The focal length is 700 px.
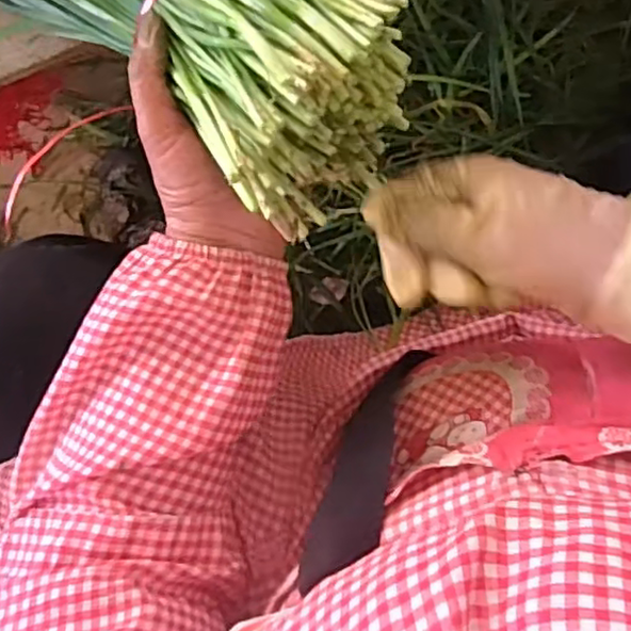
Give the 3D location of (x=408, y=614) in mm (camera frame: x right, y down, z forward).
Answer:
(23, 75, 194)

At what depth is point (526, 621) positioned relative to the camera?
0.605 feet

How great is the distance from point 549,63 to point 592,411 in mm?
378

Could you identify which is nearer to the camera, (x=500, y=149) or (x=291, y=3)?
(x=291, y=3)

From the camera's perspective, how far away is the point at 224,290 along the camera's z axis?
318mm

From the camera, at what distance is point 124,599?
0.288 m

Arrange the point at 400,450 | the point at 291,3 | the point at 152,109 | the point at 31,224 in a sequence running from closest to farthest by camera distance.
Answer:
the point at 291,3, the point at 152,109, the point at 400,450, the point at 31,224

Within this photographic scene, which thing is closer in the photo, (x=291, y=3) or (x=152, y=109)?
(x=291, y=3)

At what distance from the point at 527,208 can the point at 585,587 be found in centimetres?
14.5

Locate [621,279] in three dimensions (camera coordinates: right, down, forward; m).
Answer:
(0.113, -0.015, 0.269)

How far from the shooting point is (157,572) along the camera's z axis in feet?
0.993

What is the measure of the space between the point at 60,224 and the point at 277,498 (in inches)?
21.73

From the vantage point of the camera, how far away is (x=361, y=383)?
1.356ft

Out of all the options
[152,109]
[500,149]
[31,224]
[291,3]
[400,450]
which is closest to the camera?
[291,3]

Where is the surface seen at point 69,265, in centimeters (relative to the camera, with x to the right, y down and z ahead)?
(-13.0, -2.7, 36.3)

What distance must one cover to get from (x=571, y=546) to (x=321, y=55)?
0.616 ft

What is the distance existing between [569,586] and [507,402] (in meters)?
0.166

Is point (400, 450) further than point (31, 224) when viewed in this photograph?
No

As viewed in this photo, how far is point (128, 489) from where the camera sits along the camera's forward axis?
0.306 meters

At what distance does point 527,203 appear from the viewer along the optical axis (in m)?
0.279

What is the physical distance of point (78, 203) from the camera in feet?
2.641

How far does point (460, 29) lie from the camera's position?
1.938 feet

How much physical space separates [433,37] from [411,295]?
375 millimetres
